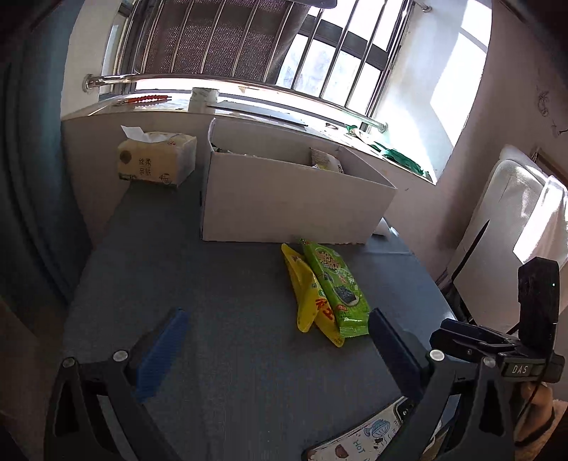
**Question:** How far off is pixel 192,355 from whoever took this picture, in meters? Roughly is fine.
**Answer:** 0.16 m or so.

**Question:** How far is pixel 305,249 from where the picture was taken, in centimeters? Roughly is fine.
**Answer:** 28 cm, roughly.

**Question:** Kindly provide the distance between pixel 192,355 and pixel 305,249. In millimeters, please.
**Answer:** It comes to 181 mm.

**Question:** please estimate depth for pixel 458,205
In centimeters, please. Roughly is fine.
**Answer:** Pixel 458,205 sits about 72 cm away.

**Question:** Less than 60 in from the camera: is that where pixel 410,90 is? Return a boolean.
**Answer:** true

